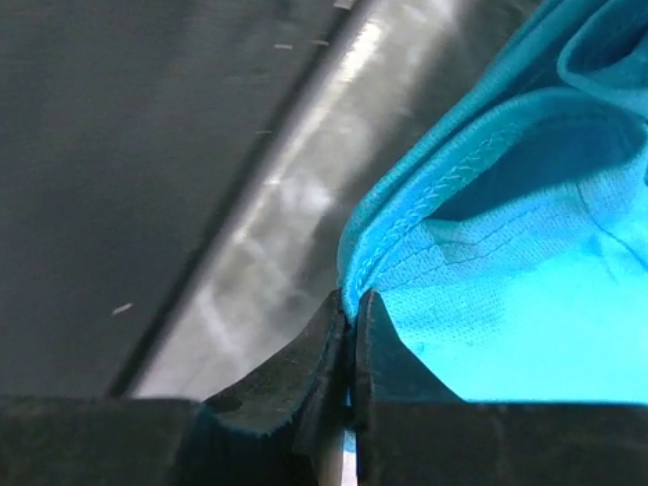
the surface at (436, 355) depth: 17 cm
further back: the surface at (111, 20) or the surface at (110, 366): The surface at (110, 366)
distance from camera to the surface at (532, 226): 14 cm
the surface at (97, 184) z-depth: 14 cm
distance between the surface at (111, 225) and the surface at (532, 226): 11 cm
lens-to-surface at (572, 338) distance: 19 cm
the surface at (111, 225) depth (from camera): 15 cm
